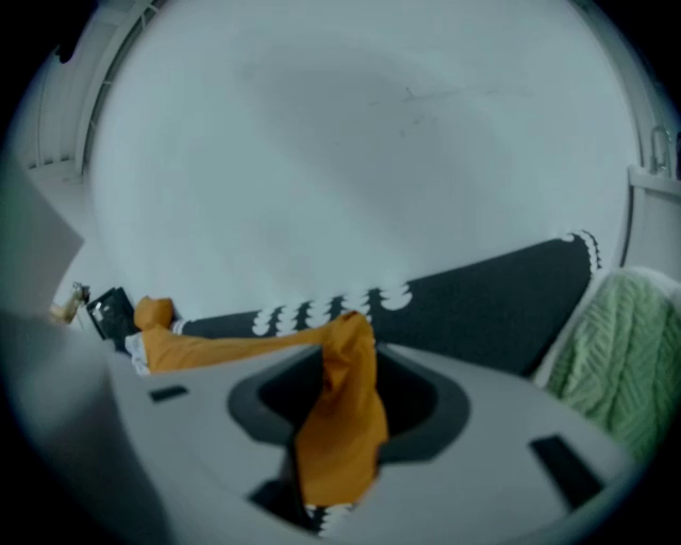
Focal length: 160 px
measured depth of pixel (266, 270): 12.1 in.
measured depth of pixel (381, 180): 8.5 in.
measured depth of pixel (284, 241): 10.9 in.
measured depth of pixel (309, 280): 11.7 in.
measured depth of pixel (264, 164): 9.1 in.
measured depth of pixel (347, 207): 9.4 in.
